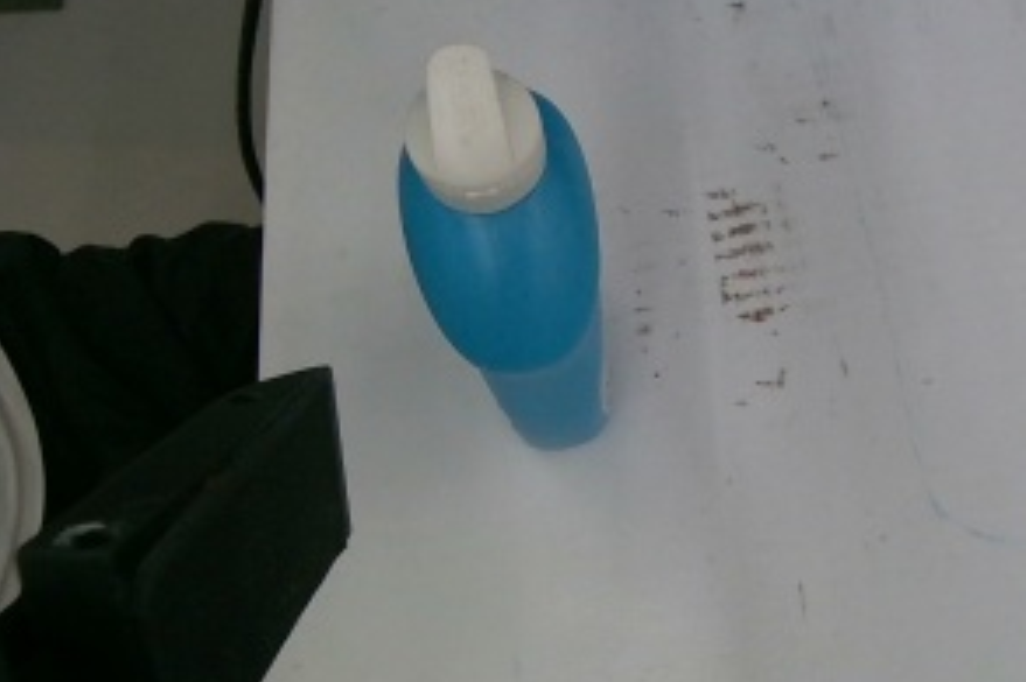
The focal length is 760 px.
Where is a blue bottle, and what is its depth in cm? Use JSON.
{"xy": [495, 180], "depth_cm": 17.9}
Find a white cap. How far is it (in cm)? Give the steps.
Location: (474, 134)
Endpoints: (424, 93), (531, 184)
Size in the image = √((531 − 424)² + (184 − 93)²) = 140 px
True size ≈ 3.1 cm
Distance from the camera = focal length × true size / size in the image = 760 × 3.1 / 140 = 16.8 cm
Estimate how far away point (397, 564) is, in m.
0.34
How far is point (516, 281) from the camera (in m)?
0.20
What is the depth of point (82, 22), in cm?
119.0
